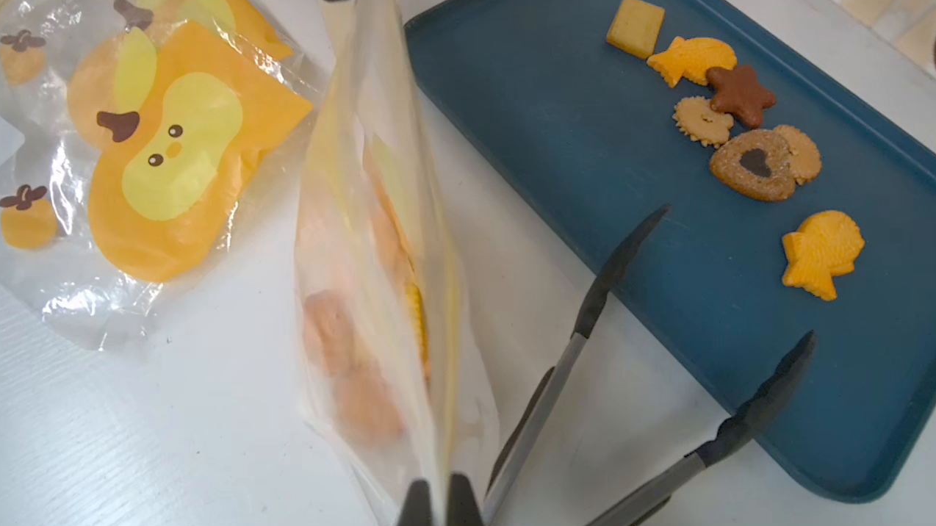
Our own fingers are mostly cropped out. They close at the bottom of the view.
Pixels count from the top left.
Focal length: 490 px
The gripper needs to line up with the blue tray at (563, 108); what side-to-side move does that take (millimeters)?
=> right 93
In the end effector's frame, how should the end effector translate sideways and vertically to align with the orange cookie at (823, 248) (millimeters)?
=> right 241 / down 59
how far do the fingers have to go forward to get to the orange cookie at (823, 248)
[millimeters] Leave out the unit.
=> 207
